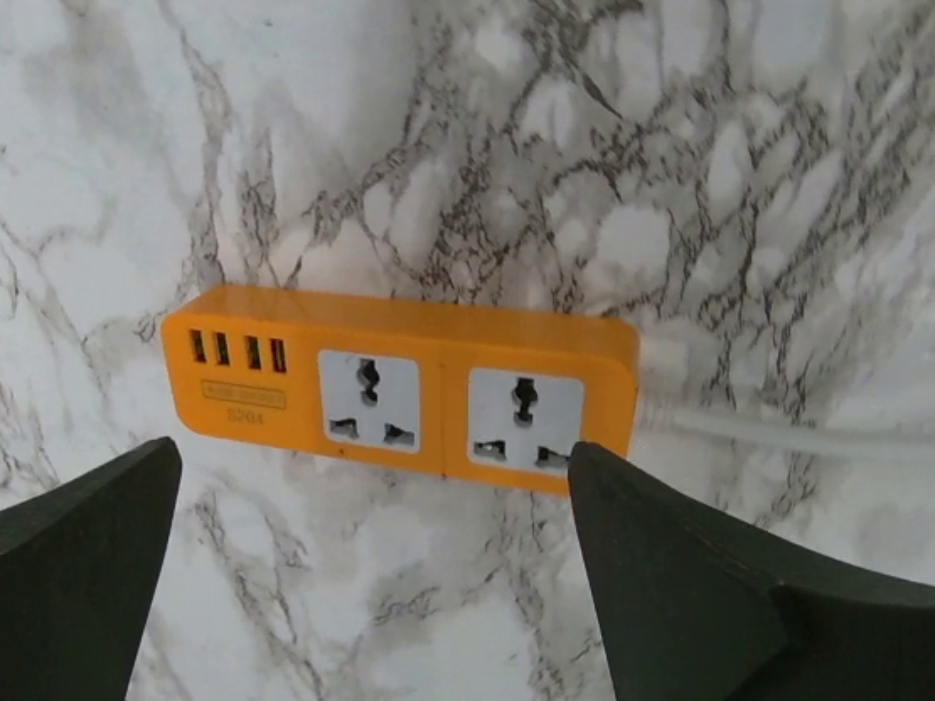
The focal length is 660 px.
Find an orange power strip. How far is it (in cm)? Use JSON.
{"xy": [482, 393], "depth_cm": 19.9}
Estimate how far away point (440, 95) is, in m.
0.198
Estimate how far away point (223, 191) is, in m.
0.236
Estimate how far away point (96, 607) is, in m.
0.110
